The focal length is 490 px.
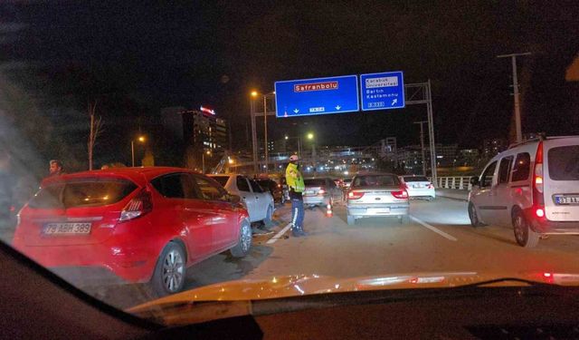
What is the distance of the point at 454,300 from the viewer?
348cm

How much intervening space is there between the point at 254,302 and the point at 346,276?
12.3 feet

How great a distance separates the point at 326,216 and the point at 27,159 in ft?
90.6

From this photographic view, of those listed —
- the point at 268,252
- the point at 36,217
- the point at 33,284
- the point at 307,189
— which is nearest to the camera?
the point at 33,284

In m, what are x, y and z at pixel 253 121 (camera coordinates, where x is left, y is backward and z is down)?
(2.36, -32.16, -3.16)

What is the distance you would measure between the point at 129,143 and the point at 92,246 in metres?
63.9

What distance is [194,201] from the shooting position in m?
7.01

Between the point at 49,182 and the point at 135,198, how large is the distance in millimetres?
1216

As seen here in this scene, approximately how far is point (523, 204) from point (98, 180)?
23.9 feet

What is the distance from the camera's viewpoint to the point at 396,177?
1438 cm

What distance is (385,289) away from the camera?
370 cm

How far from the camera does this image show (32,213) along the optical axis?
5766mm

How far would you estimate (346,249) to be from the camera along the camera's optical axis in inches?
376

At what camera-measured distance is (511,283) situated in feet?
12.0

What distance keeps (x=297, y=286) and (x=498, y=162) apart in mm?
8201

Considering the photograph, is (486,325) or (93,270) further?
(93,270)

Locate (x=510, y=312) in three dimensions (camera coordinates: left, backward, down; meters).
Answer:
(-1.43, -3.16, 0.92)

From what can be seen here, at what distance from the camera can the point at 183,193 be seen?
6859mm

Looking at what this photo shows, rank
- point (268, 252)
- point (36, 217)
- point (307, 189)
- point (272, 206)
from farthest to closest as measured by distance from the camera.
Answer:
point (307, 189) > point (272, 206) > point (268, 252) > point (36, 217)

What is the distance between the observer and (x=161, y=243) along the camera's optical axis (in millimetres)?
5832

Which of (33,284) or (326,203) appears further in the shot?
(326,203)

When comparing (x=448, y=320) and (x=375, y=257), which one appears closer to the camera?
(x=448, y=320)

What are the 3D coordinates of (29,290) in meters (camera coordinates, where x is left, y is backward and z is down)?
(2.38, -4.46, 1.10)
